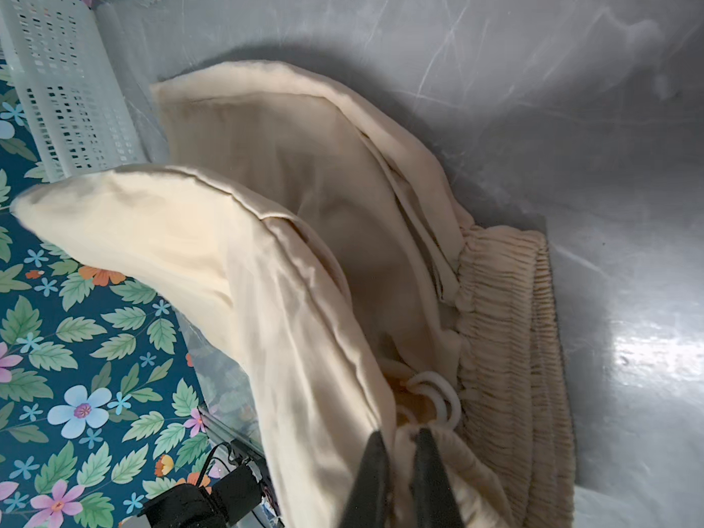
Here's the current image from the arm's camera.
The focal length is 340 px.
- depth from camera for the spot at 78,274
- About 0.741 meters.
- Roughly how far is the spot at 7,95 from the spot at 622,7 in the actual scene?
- About 0.950 meters.
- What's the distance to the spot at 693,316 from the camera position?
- About 0.110 meters.
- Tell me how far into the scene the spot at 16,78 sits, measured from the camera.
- About 0.486 meters.
